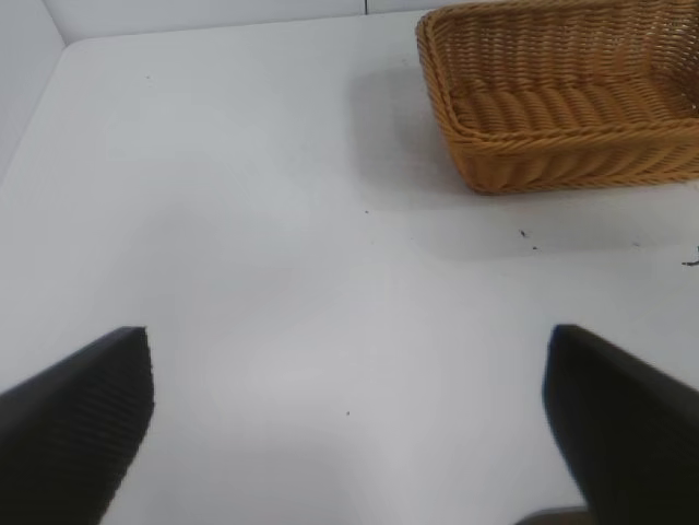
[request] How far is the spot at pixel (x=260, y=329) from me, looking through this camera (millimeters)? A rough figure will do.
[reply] About 375 millimetres.
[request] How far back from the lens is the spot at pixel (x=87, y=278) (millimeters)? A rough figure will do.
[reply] About 403 millimetres.
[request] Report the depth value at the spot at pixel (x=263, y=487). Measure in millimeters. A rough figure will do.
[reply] About 314 millimetres.
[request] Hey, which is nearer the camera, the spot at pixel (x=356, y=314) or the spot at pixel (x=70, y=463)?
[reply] The spot at pixel (x=70, y=463).
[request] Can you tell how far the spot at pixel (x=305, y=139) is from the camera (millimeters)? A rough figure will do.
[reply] About 492 millimetres.
